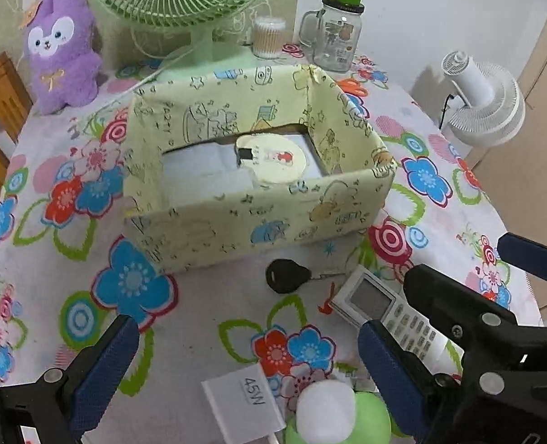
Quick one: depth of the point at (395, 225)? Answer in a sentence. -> The estimated depth of the point at (395, 225) from the camera is 288 mm.
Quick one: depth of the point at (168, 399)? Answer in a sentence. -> The estimated depth of the point at (168, 399) from the camera is 178 mm.
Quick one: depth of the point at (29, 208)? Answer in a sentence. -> The estimated depth of the point at (29, 208) from the camera is 247 mm.
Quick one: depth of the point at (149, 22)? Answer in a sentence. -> The estimated depth of the point at (149, 22) from the camera is 249 mm.
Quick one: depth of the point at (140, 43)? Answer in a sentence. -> The estimated depth of the point at (140, 43) from the camera is 398 mm.
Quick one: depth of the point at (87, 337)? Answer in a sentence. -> The estimated depth of the point at (87, 337) from the camera is 191 mm.
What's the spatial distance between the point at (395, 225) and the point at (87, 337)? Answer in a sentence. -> The distance from the point at (395, 225) to the point at (87, 337) is 330 mm.
